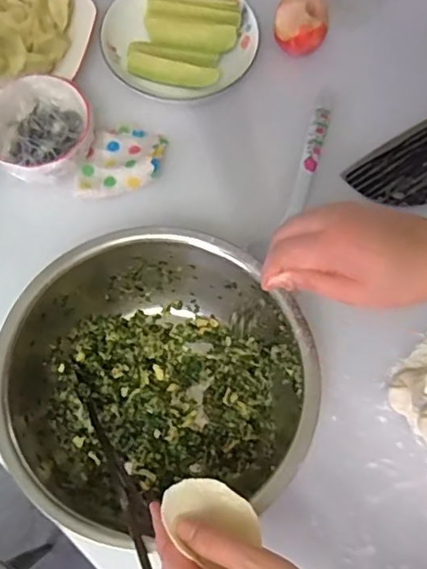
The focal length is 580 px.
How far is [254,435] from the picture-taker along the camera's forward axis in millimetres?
546

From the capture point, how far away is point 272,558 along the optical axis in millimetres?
364

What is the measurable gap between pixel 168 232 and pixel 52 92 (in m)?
0.235

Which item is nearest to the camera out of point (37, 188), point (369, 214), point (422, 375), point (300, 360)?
point (369, 214)

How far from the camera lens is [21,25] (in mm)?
705

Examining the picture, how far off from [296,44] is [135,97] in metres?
0.195

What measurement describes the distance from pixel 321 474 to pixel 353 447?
42 millimetres

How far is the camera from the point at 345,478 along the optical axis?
21.78 inches

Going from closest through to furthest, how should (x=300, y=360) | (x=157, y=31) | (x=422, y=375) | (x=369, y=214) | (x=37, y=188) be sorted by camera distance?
(x=369, y=214) → (x=300, y=360) → (x=422, y=375) → (x=37, y=188) → (x=157, y=31)

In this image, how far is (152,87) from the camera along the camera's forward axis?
2.254ft

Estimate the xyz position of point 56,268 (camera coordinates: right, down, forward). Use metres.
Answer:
(-0.141, -0.013, 0.511)

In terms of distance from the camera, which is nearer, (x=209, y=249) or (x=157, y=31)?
(x=209, y=249)

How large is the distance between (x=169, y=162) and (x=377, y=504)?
0.415 meters

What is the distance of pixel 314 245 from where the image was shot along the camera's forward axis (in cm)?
37.8

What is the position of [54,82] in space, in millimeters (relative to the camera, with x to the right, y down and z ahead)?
(-173, -216, 634)

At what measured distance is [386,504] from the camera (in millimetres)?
549

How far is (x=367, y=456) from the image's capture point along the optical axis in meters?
0.562

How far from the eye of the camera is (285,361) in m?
0.523

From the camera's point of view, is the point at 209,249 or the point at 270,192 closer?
the point at 209,249

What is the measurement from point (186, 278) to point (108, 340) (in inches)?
3.91

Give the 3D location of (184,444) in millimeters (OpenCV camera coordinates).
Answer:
(-29, 155, 546)

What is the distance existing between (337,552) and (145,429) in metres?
0.209
